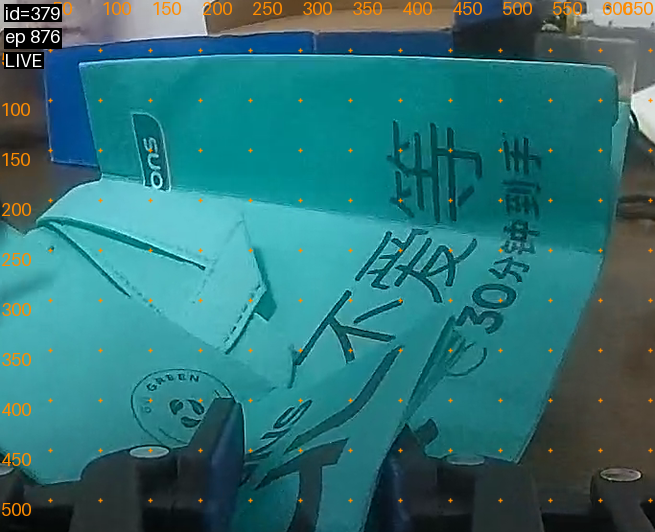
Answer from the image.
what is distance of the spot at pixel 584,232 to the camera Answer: roughly 18.0 centimetres
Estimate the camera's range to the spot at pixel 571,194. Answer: roughly 17.8 centimetres
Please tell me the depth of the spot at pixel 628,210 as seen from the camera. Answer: roughly 41.4 centimetres
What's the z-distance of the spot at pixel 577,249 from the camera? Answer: roughly 18.1 centimetres
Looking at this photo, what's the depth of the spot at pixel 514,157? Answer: roughly 18.0 centimetres
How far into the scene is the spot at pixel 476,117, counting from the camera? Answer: roughly 18.1 centimetres
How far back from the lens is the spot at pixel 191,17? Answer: roughly 105.0 centimetres
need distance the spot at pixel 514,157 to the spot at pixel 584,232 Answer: roughly 2.7 centimetres
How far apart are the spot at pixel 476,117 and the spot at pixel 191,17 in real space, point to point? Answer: roughly 96.7 centimetres
